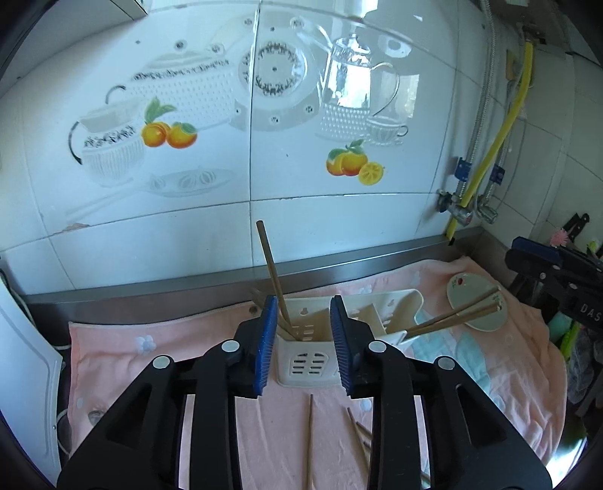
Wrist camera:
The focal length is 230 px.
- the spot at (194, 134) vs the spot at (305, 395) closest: spot at (194, 134)
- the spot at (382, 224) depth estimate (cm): 39.3
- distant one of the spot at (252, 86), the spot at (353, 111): spot at (353, 111)
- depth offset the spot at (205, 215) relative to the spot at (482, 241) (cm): -26.4
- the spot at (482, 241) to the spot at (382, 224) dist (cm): 41.7
